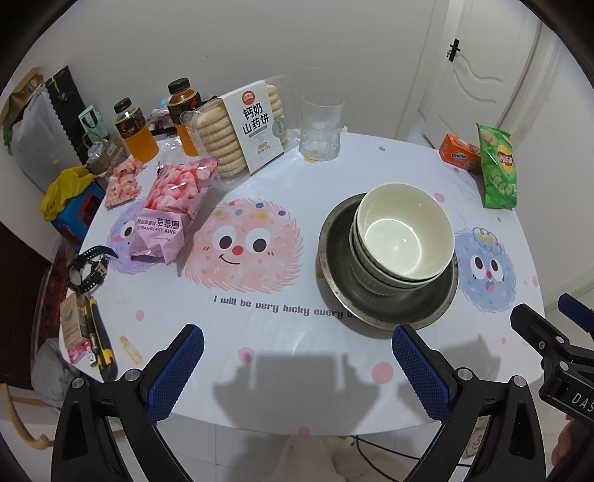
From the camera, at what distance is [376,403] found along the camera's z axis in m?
0.232

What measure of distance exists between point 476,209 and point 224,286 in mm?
501

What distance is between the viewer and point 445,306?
228 millimetres

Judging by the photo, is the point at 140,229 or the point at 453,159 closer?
the point at 140,229

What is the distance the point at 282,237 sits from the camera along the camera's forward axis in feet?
1.083

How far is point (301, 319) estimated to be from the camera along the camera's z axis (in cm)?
28.0

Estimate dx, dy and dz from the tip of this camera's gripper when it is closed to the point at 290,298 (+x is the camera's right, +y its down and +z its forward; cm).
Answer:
(-1.0, 1.4, 16.1)

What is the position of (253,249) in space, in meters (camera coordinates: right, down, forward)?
(-0.065, -0.016, 0.321)

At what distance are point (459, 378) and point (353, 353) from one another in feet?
0.696

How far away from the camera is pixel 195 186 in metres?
0.284

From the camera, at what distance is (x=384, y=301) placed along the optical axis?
0.935ft

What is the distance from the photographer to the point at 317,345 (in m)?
0.266

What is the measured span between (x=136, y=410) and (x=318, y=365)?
0.236 metres

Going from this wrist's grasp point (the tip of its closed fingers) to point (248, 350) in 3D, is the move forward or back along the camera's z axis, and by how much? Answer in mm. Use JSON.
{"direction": "forward", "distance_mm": 131}

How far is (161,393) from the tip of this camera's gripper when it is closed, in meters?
0.086

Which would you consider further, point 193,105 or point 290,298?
point 193,105

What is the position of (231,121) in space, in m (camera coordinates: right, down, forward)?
(-0.104, -0.215, 0.296)

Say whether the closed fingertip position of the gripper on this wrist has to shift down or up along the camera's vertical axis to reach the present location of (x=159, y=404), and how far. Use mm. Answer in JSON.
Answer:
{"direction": "down", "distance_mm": 17}

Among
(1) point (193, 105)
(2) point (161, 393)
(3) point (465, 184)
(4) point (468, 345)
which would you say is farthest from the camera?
(3) point (465, 184)

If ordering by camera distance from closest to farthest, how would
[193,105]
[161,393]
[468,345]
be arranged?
1. [161,393]
2. [468,345]
3. [193,105]

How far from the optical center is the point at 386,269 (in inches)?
7.99

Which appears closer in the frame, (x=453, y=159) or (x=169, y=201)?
(x=169, y=201)

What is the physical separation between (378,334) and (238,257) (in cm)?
21.5

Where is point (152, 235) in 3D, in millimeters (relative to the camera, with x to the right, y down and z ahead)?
(-200, -34, 265)

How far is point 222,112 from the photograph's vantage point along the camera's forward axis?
0.278m

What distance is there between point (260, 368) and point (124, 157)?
5.013ft

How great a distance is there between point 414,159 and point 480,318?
1.141ft
